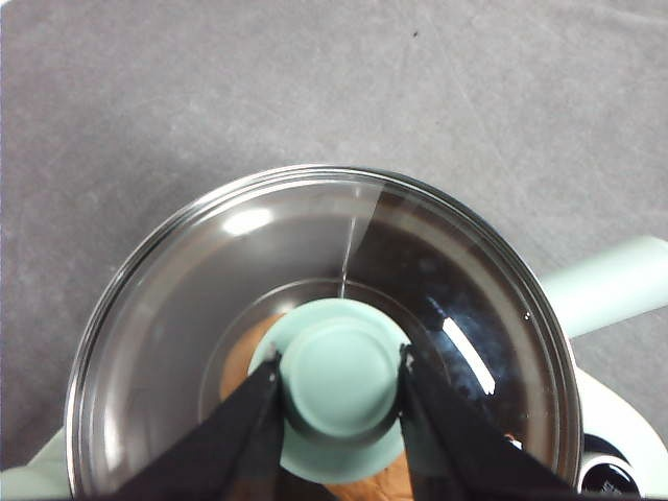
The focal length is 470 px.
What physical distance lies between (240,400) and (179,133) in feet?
1.00

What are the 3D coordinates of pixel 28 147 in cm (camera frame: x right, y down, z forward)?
(-22.9, -7.6, 34.8)

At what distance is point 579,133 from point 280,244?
29.7 cm

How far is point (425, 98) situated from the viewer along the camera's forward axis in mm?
379

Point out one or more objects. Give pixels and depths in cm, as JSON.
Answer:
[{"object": "lid", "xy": [314, 346], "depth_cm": 11.6}]

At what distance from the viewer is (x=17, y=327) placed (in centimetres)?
30.0

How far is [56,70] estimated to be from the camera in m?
0.37

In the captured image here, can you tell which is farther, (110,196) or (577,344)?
(110,196)

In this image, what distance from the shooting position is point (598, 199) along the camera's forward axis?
1.153 ft

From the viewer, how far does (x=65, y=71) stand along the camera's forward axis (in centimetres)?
37.3

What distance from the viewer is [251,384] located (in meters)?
0.10

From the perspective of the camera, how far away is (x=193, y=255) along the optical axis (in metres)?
0.17

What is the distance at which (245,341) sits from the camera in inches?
6.99

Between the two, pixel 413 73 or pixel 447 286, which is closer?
pixel 447 286

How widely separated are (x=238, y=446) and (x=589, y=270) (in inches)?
6.84

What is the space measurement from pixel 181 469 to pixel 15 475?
17.5 cm

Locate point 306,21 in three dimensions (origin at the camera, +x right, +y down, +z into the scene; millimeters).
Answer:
(-30, -195, 403)
